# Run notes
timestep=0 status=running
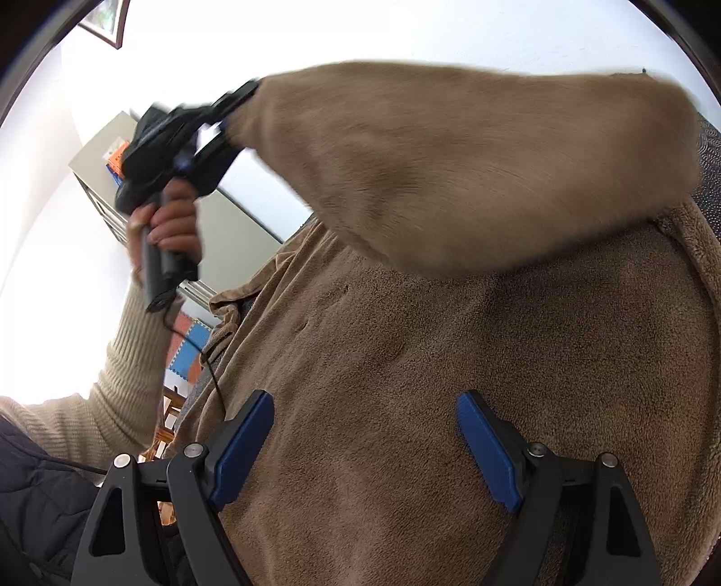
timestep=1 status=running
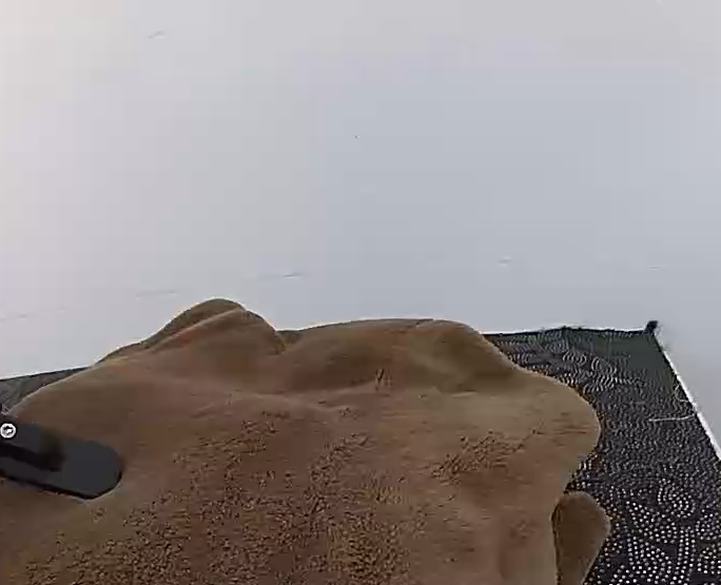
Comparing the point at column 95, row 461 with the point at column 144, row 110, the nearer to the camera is the point at column 95, row 461.
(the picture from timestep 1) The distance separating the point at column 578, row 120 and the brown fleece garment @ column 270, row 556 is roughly 15.1 in.
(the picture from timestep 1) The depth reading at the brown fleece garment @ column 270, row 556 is 5.3 in.
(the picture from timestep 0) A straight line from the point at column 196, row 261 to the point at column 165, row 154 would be 4.0 in long.
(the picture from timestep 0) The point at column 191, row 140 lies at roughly 6.4 in from the camera.
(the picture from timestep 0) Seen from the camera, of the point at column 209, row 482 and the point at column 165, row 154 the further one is the point at column 165, row 154.
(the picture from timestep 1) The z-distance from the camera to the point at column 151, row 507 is 6.0 in.
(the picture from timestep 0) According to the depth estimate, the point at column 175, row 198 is 7.3 in from the camera.
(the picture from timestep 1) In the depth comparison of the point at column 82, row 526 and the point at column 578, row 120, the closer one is the point at column 82, row 526.
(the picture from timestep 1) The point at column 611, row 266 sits 17.6 in from the camera.
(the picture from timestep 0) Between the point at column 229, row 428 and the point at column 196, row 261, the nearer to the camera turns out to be the point at column 229, row 428.
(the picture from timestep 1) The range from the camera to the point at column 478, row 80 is 17.1 in.
